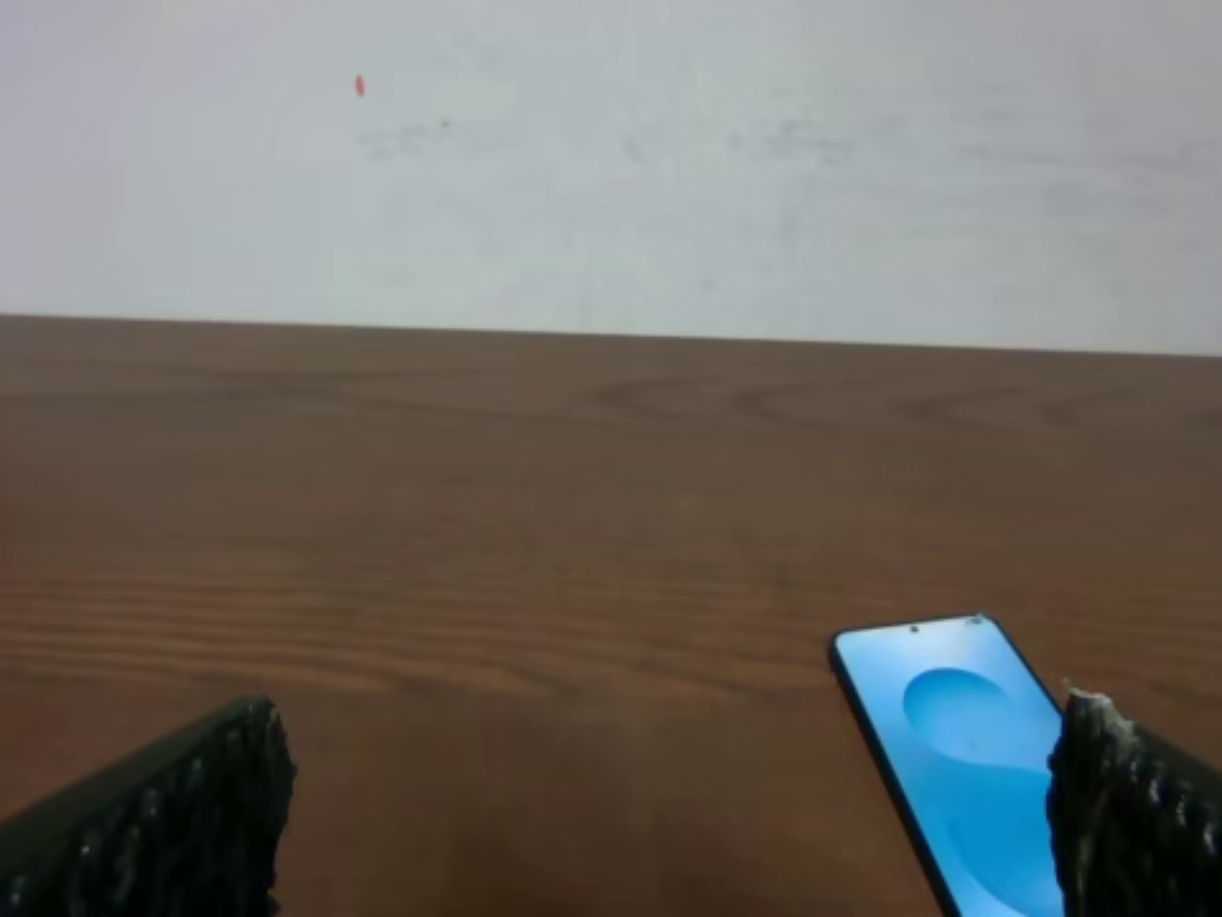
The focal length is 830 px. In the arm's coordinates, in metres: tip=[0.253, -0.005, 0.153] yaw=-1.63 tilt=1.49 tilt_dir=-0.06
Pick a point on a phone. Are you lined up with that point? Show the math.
Phone: pixel (953, 704)
Going straight down, the gripper lands: below the image
Error right in the image ≈ 0.108 m
Error up in the image ≈ 0.159 m
Image right, in the arm's axes = (cos(yaw), sin(yaw)) = (cos(-1.63), sin(-1.63)) = (-0.059, -0.998)
Image up, in the arm's axes = (-sin(yaw), cos(yaw)) = (0.998, -0.059)
Move = error right · image right + error up · image up = 0.108 · (-0.059, -0.998) + 0.159 · (0.998, -0.059) = (0.152, -0.117) m
Goal = tip + move = (0.253, -0.005) + (0.152, -0.117) = (0.405, -0.122) m
Length of the move = √(0.152² + (-0.117)²) = 0.192 m
Lined up (within 0.02 m)? 0.192 ≥ 0.02, so no
